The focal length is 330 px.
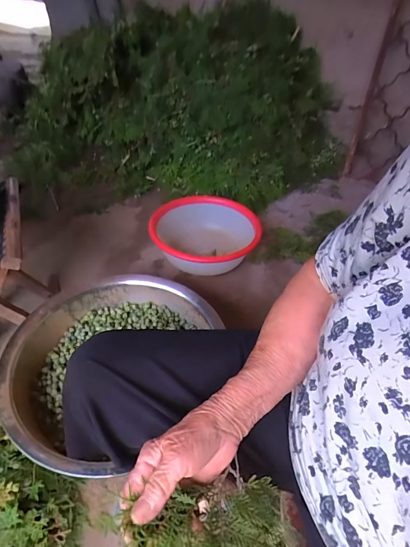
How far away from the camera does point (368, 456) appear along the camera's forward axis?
22.3cm

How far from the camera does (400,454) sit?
8.29 inches

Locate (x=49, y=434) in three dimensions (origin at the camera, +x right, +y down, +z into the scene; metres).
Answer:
(-0.293, 0.305, 0.619)

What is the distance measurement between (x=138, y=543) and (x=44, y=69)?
220.1 cm

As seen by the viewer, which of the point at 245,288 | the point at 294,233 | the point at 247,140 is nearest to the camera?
the point at 245,288

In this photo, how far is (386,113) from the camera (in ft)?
4.484

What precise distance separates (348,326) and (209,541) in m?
0.215

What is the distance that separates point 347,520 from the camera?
23.3cm

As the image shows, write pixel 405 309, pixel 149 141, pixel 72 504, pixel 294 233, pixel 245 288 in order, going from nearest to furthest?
pixel 405 309 < pixel 72 504 < pixel 245 288 < pixel 294 233 < pixel 149 141

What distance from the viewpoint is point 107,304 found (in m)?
0.843

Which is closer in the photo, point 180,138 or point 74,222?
point 74,222

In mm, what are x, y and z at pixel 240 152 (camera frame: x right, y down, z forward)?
(151, -518, 1401)

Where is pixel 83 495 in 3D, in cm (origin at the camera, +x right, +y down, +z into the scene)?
(-22.8, 41.8, 61.6)

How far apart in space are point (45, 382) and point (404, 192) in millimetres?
736

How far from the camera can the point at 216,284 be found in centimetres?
105.7

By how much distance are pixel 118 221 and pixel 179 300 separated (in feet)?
1.858

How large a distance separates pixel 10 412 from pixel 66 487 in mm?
180

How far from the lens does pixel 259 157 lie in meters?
1.423

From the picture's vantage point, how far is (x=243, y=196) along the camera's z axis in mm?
1355

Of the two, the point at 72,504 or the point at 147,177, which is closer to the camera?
the point at 72,504

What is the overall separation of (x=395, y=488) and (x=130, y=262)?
0.963 metres

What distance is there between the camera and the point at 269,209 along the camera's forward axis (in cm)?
136.2

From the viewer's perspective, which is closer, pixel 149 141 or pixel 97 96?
pixel 149 141
